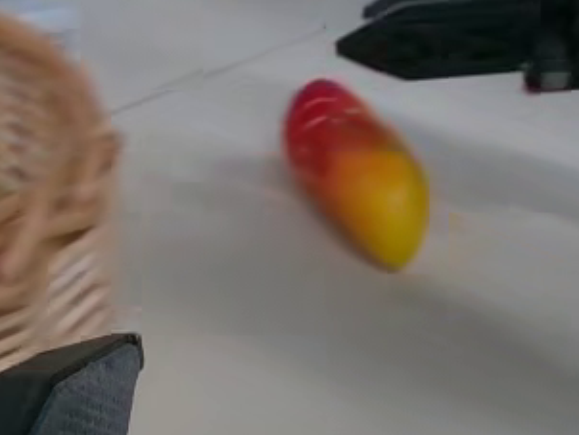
The z-distance from the camera to the mango is 0.324 metres.
The physical width of the mango comes out to 0.049 metres.
